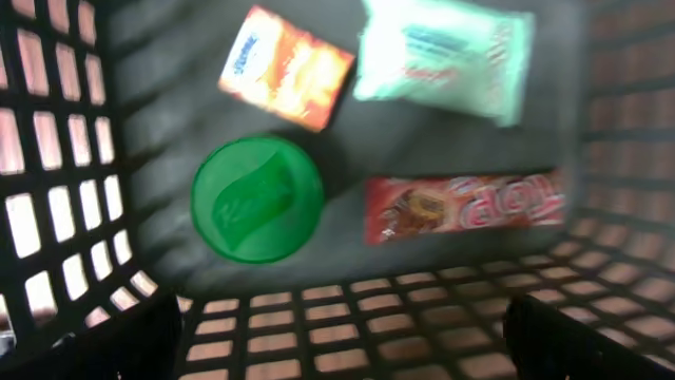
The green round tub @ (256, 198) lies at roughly 167 millimeters from the camera.
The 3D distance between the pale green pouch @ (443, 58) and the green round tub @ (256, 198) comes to 166 millimeters.
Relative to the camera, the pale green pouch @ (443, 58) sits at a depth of 240 millimeters.
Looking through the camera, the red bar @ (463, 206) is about 267 millimeters away.
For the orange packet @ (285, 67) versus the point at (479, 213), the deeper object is the point at (479, 213).
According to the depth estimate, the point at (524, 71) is 276 millimeters from the camera.
